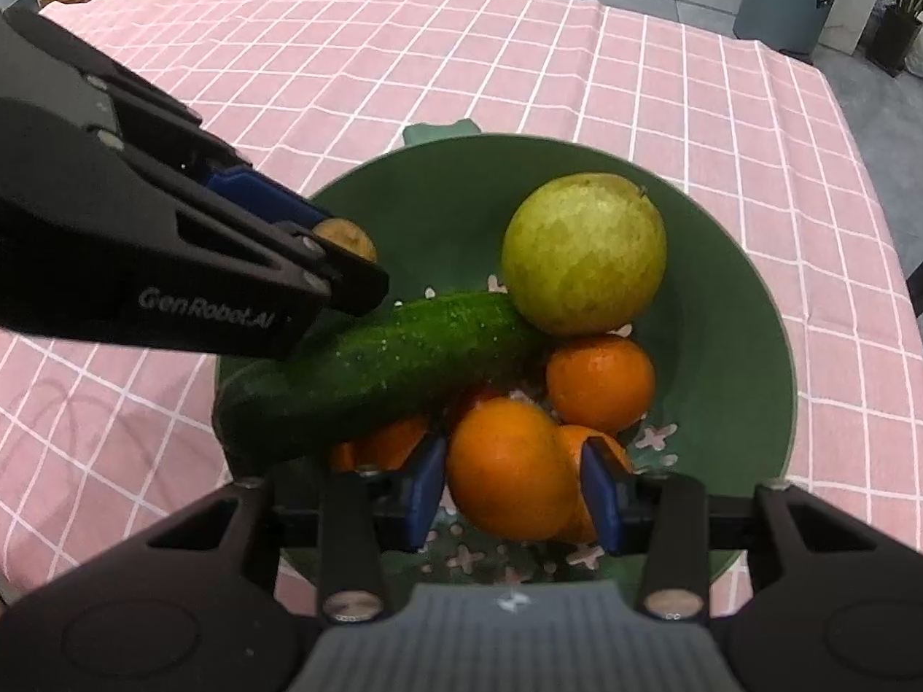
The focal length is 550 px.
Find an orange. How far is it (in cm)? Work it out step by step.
Position in the image: (601, 382)
Edges: (546, 368), (653, 395)
Size in the image = √((653 − 546)² + (395 − 368)²) = 110 px
True size ≈ 4.4 cm
Distance from the camera = focal length × true size / size in the image = 550 × 4.4 / 110 = 22.0 cm
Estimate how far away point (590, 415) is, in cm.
21.0
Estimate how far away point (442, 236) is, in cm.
24.8
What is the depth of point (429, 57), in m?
0.399
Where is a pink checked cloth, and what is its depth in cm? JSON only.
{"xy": [70, 448], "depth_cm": 20.8}
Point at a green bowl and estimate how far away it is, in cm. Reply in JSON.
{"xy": [434, 204], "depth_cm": 23.5}
